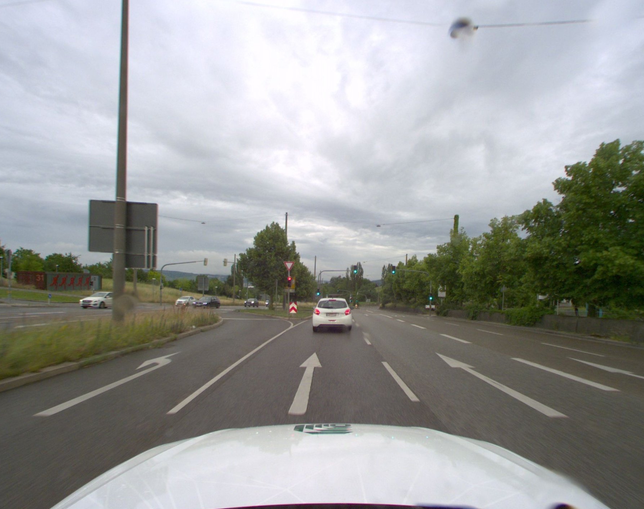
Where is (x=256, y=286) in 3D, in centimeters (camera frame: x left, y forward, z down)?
(726, 3830, 359)

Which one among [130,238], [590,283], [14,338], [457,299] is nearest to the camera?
[14,338]

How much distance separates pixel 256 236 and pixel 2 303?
2415cm

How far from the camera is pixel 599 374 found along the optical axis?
6.89 m

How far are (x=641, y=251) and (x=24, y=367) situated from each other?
2645cm

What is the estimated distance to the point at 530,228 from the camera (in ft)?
66.9

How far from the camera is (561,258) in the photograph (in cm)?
1806

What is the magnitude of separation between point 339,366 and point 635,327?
523 inches

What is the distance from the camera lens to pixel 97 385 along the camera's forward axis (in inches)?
228

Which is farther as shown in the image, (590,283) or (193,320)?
(590,283)

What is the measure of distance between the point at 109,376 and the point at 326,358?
4570 millimetres

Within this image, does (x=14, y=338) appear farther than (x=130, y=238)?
No

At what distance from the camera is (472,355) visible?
8792 millimetres

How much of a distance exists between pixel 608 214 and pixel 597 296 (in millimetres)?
4238

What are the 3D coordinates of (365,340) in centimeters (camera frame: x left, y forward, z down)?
(-147, 1174, 294)

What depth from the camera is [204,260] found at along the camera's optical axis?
48.1 meters

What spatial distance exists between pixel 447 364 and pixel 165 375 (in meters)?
5.90

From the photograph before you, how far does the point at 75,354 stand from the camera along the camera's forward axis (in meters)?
7.43

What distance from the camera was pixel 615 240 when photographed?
1664cm

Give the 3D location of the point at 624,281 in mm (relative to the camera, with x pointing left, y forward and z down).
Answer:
(-13925, 16233, 1278)

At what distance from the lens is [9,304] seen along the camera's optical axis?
3005 cm

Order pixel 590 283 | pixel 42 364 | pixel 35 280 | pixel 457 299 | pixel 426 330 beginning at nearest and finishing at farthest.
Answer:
pixel 42 364, pixel 426 330, pixel 590 283, pixel 457 299, pixel 35 280

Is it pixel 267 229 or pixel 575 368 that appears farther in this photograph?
pixel 267 229
